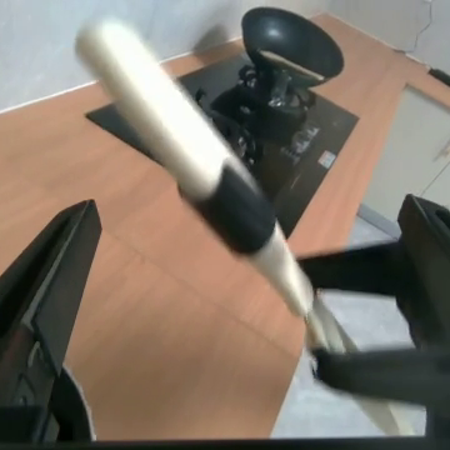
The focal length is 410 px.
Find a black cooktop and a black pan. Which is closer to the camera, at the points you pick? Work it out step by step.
Black cooktop: pixel (290, 170), depth ≈ 80.6 cm
Black pan: pixel (279, 33), depth ≈ 108.5 cm
Compare the depths: 80.6 < 108.5
Closer to the camera: black cooktop
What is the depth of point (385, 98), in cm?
139.6
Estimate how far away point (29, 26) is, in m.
0.565
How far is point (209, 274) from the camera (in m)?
0.547
